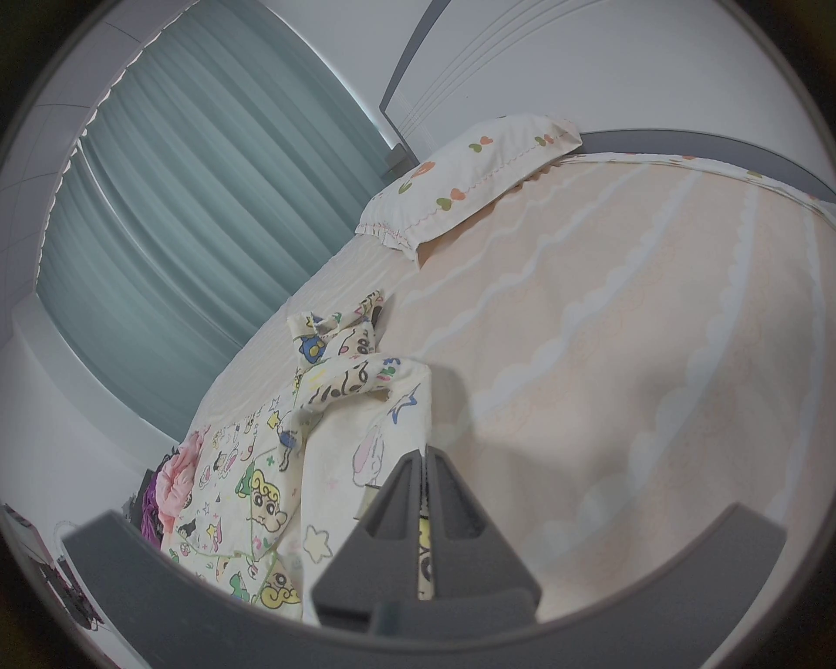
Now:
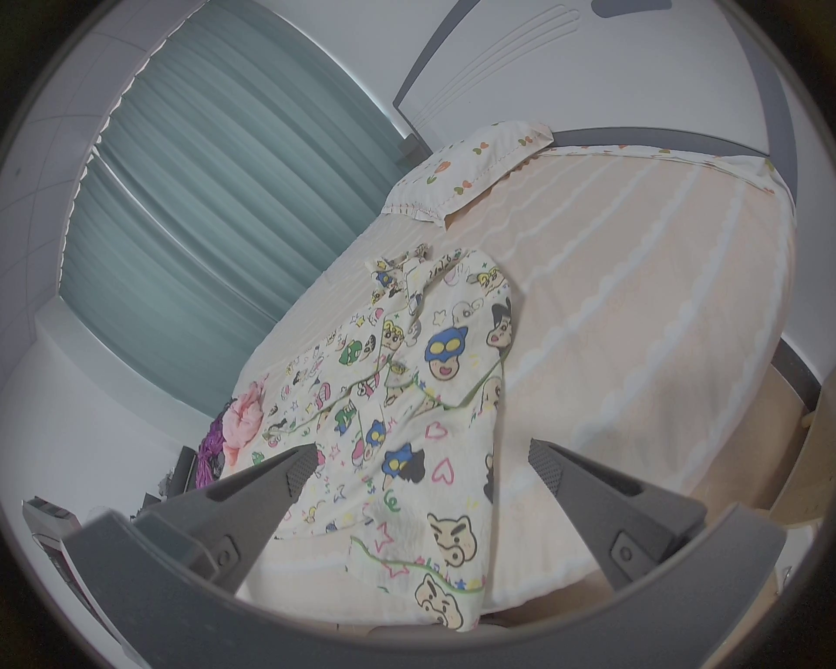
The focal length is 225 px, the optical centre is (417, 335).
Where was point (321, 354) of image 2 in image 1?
[237, 444]
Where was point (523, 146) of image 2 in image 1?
[541, 146]
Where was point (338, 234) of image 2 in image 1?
[312, 254]
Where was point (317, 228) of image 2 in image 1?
[289, 246]
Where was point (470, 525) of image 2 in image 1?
out of view
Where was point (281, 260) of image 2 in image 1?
[248, 280]
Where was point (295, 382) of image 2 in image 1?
[215, 468]
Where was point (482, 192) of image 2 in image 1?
[481, 209]
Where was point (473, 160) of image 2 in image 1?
[469, 159]
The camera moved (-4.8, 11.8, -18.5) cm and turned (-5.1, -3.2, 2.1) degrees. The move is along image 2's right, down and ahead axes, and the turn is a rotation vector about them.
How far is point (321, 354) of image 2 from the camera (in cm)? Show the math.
In image 1: (237, 444)
Lens distortion: too large to triangulate
Estimated depth ≈ 49.6 cm
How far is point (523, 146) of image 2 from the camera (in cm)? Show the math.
In image 1: (541, 146)
Lens distortion: too large to triangulate
Estimated depth ≈ 42.6 cm
